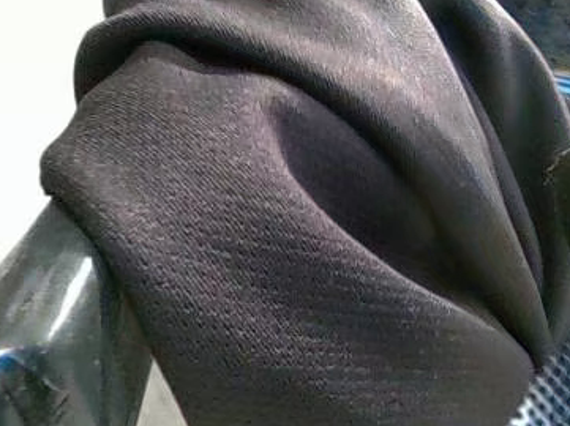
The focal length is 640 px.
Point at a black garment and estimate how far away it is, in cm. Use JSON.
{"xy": [313, 141], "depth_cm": 8.2}
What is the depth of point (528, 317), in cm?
9.6
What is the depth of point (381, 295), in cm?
7.4
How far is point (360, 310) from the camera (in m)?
0.072
